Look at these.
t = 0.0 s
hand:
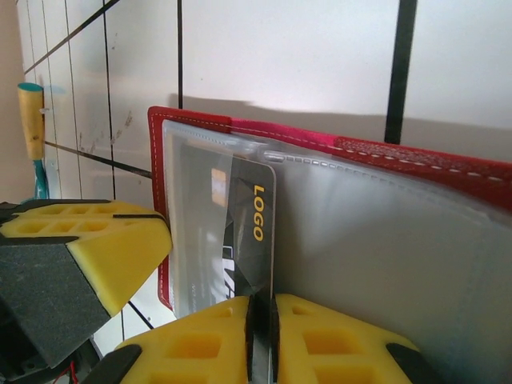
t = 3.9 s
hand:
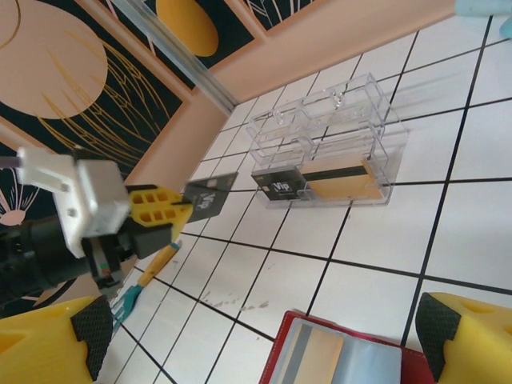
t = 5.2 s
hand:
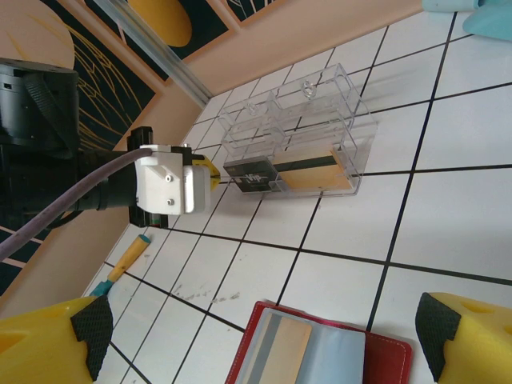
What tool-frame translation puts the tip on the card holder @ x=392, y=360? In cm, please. 9.6 centimeters right, 13.6 centimeters down, 8.2 centimeters forward
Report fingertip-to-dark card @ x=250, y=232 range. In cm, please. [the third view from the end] around 2.4 centimeters
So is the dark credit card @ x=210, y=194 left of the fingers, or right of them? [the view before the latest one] left
